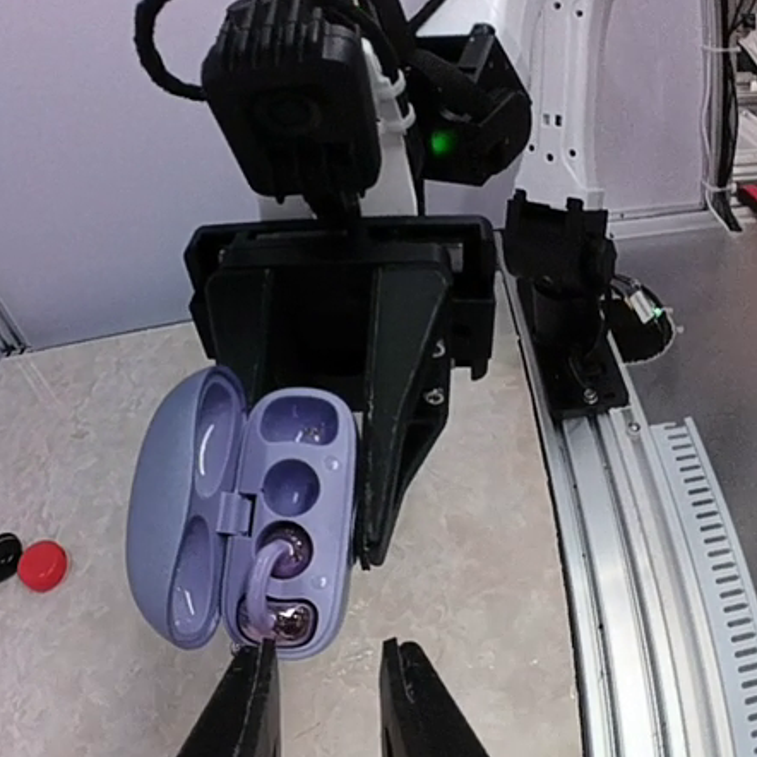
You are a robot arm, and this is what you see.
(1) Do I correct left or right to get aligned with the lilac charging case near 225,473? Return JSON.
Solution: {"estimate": "left"}
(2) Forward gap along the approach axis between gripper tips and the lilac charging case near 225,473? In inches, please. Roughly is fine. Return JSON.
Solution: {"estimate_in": 2}
